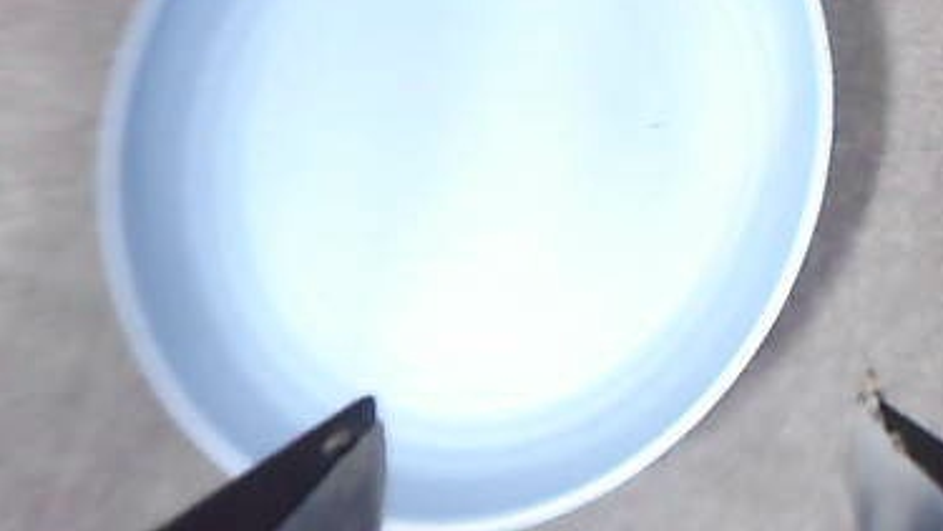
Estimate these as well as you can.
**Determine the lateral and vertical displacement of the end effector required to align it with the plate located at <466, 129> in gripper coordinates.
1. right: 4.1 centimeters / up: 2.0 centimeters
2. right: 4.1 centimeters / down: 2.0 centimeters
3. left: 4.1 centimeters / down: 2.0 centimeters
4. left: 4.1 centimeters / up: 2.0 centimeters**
3

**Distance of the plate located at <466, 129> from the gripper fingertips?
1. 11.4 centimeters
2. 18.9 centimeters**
2

